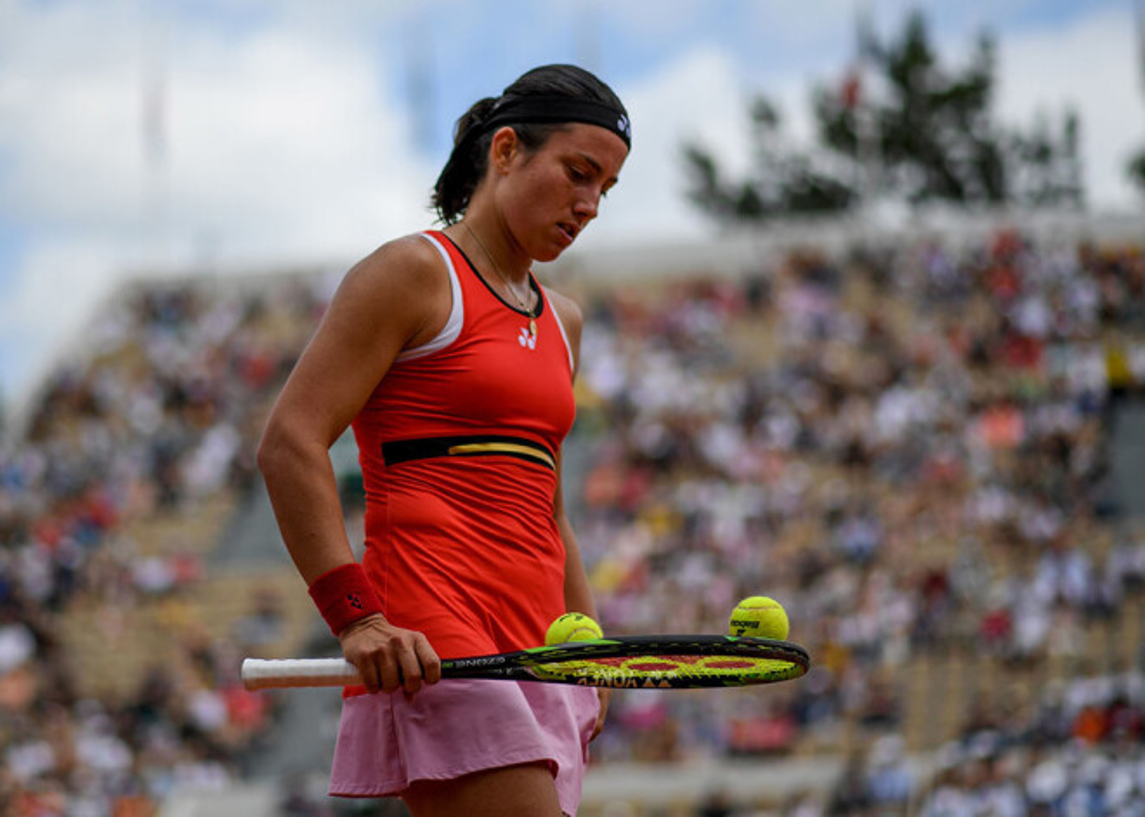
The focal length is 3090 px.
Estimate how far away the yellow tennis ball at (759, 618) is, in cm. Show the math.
Edge pixels: (728, 623), (789, 623)
True span: about 12.2 cm
Apparent span = 789 - 728 = 61 px
Distance = focal length * true span / apparent span = 3090 * 12.2 / 61 = 618.0 cm
